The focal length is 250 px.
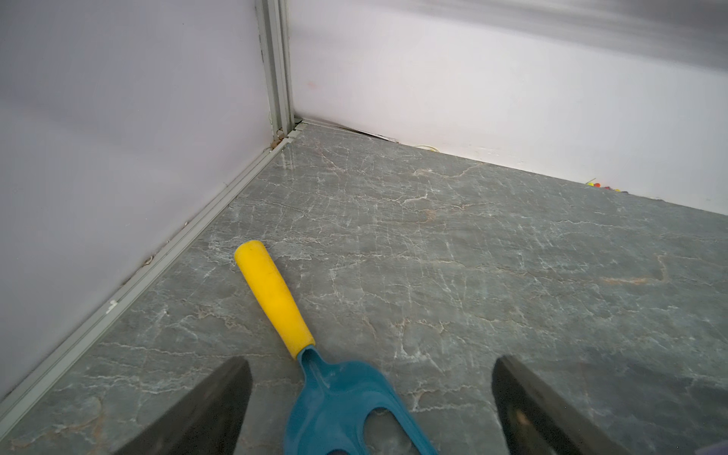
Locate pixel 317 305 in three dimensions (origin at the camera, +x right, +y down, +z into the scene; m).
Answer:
(-0.041, 0.063, 0.212)

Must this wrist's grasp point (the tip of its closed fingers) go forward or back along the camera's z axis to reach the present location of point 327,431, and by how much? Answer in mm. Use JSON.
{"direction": "forward", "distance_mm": 54}

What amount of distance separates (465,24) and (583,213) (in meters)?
0.29

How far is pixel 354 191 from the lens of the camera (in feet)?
1.06

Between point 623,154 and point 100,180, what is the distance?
0.64 metres

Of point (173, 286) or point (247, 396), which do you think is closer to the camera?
point (247, 396)

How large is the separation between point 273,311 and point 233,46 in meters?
0.32

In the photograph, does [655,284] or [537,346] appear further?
[655,284]

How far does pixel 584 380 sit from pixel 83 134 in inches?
16.48

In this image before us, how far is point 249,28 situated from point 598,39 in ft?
1.50

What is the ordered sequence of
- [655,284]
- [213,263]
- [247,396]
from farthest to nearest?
[655,284] → [213,263] → [247,396]

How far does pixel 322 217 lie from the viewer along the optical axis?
0.935 feet

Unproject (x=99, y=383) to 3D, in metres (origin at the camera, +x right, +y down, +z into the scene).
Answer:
(-0.168, 0.094, 0.160)

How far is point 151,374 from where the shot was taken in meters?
0.17

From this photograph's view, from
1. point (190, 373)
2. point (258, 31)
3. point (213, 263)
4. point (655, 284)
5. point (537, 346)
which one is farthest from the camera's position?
point (258, 31)

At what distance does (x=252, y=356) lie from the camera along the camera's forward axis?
179 millimetres

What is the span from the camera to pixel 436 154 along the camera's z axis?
1.357ft

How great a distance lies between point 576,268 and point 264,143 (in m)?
0.45

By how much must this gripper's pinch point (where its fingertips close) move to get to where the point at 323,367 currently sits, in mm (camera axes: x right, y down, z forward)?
(-29, 39, 74)

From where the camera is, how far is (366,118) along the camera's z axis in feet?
1.45

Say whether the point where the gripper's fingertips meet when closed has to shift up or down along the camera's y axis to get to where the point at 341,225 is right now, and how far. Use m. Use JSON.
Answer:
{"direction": "up", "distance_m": 0.049}

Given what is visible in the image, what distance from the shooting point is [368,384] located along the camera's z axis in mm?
167

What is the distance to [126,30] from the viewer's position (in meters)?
0.21

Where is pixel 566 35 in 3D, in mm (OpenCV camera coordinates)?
(259, -229, 331)

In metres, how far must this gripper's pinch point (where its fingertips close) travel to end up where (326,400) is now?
0.08

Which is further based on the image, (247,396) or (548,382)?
(548,382)

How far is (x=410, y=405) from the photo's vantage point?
0.17 metres
